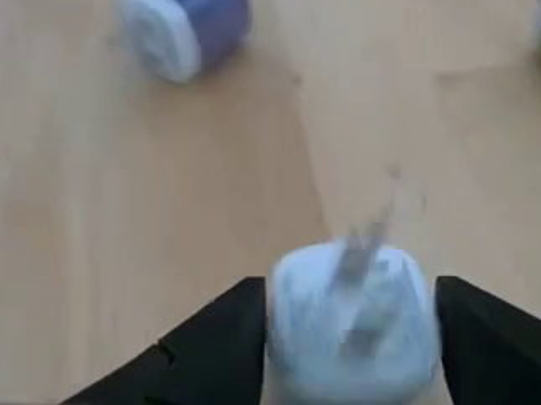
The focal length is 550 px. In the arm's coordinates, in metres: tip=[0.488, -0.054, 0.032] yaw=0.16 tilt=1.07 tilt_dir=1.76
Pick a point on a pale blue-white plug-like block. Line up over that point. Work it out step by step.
Pale blue-white plug-like block: at (350, 333)
Going straight down, the gripper lands at: (349, 300)
Error right in the image ≈ -0.001 m
Error up in the image ≈ -0.012 m
Image right, in the arm's axes = (cos(yaw), sin(yaw)) = (cos(0.16), sin(0.16)) = (0.987, 0.159)
Image up, in the arm's axes = (-sin(yaw), cos(yaw)) = (-0.159, 0.987)
Move = error right × image right + error up × image up = -0.001 × (0.987, 0.159) + (-0.012) × (-0.159, 0.987) = (0.001, -0.012) m
Target = tip + move = (0.488, -0.054) + (0.001, -0.012) = (0.489, -0.066) m
Length of the move = √(0.001² + (-0.012)²) = 0.012 m
Lined up already (within 0.02 m)? 0.012 < 0.02, so yes
